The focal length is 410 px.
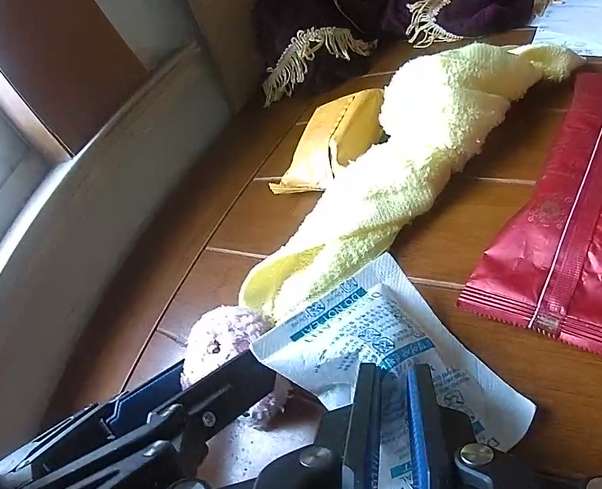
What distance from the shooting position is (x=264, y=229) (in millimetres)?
258

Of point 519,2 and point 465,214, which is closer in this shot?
point 465,214

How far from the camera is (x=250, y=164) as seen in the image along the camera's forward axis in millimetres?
327

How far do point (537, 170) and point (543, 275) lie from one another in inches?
2.90

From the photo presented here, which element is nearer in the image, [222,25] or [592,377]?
[592,377]

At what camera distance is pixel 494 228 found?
0.557 ft

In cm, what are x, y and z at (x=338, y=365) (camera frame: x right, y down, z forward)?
(1.2, 3.9, 13.1)

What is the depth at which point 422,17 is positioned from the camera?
310 mm

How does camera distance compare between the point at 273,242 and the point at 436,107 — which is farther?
the point at 273,242

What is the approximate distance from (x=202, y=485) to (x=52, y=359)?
304 millimetres

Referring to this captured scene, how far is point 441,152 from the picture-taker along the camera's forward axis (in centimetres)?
18.5

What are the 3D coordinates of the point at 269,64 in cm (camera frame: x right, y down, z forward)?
(-3.6, -17.0, 36.8)

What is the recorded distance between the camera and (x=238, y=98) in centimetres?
41.3

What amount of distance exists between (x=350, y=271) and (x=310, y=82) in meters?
0.22

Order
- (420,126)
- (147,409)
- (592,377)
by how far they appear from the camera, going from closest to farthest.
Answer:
(592,377) → (147,409) → (420,126)

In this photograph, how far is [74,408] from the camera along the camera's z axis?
0.26 m

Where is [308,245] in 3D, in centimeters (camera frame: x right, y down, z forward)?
(0.3, 0.0, 19.7)

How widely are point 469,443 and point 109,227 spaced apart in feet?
1.09

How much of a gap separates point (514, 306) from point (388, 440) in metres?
0.07

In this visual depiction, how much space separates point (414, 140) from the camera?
0.628 feet

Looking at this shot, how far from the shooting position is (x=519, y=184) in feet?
0.58

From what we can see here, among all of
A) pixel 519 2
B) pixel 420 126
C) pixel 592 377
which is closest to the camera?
pixel 592 377

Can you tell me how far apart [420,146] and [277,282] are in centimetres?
9.6
